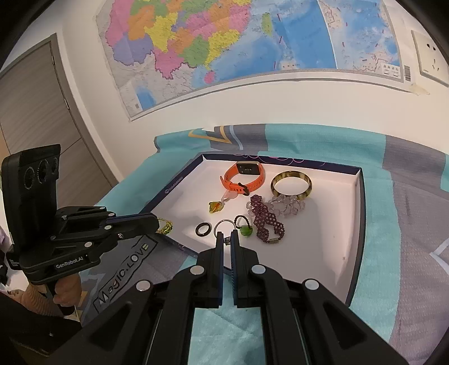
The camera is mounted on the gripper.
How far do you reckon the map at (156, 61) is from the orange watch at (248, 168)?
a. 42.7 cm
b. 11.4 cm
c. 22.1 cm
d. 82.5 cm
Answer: a
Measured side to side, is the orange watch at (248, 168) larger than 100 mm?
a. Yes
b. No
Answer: b
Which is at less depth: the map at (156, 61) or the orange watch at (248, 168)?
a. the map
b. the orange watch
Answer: b
